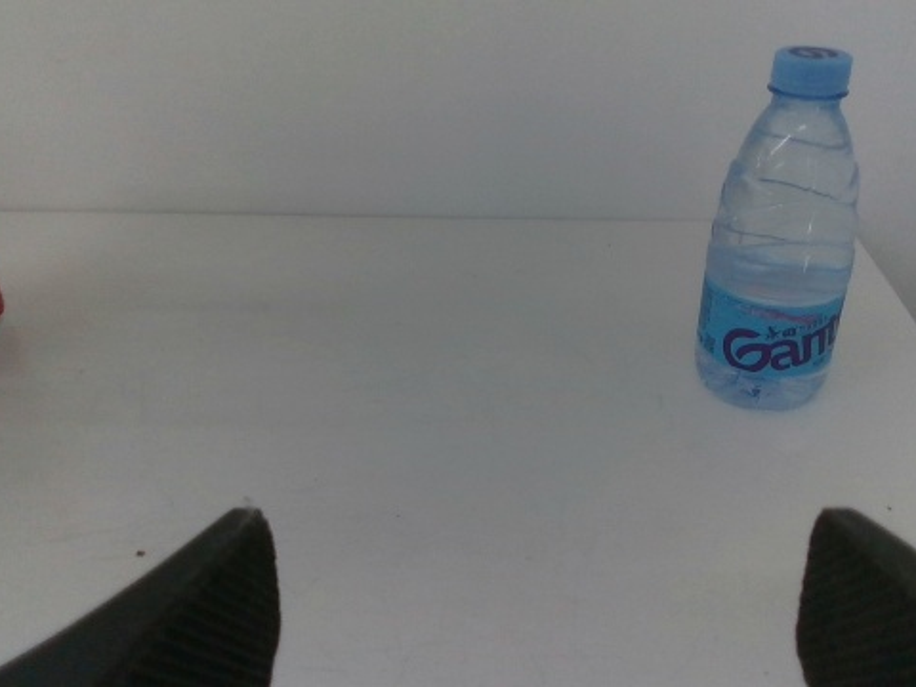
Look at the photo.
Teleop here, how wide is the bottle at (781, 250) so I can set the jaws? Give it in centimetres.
6.1cm
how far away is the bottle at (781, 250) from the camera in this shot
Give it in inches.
15.3in
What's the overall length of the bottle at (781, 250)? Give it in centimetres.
16.7cm
